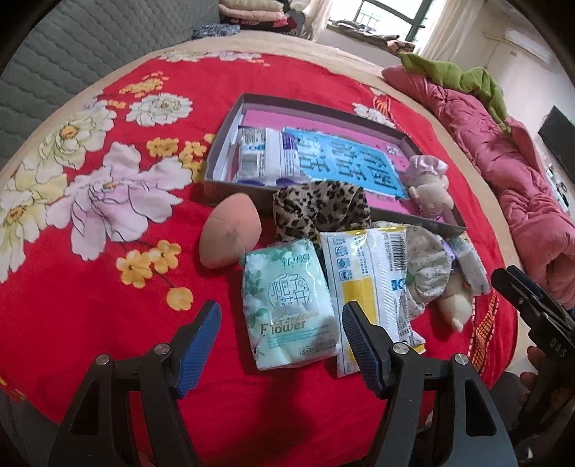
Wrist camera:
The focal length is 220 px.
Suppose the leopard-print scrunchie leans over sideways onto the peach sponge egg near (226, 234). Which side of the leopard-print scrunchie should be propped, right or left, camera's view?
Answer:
left
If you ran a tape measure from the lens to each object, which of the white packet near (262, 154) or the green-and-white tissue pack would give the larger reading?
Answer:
the white packet
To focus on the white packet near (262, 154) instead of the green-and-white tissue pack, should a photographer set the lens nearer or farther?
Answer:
farther
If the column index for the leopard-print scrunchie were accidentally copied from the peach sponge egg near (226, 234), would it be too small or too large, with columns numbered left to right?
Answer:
too small
